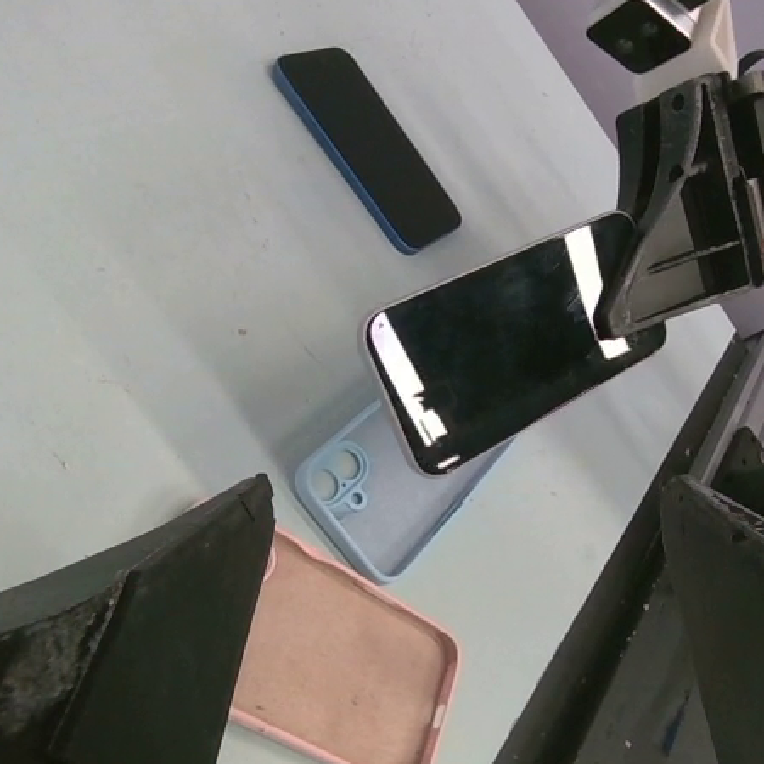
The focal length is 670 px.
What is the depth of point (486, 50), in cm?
60.4
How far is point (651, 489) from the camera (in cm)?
51.6
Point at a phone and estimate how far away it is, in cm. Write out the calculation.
Location: (477, 355)
Opposite edges: (489, 264), (551, 410)
Size in the image = √((551 − 489)² + (410 − 264)²) = 159 px
True size ≈ 6.8 cm
Depth = focal length × true size / size in the image = 670 × 6.8 / 159 = 28.7 cm
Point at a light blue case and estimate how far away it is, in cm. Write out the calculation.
Location: (381, 510)
Opposite edges: (345, 428), (447, 520)
Size in the image = √((447 − 345)² + (520 − 428)²) = 137 px
True size ≈ 7.7 cm
Depth = focal length × true size / size in the image = 670 × 7.7 / 137 = 37.7 cm
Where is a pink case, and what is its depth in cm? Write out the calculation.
Location: (347, 678)
Opposite edges: (308, 753), (380, 590)
Size in the image = √((380 − 308)² + (753 − 590)²) = 178 px
True size ≈ 7.6 cm
Depth = focal length × true size / size in the image = 670 × 7.6 / 178 = 28.6 cm
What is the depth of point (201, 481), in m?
0.290
